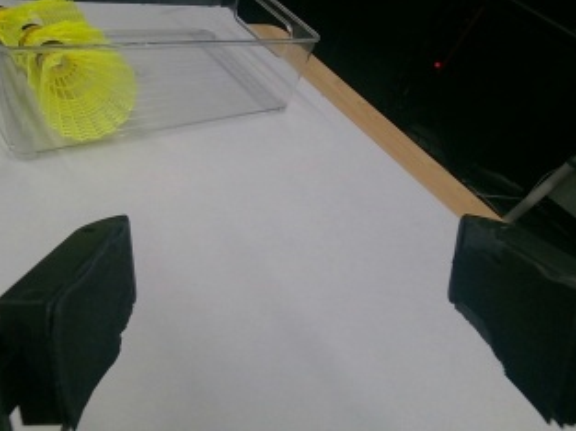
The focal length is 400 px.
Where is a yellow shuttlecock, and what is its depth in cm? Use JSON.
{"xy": [80, 76], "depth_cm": 23.7}
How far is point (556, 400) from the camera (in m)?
0.067
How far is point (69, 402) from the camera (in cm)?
6.4
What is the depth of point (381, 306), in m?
0.271
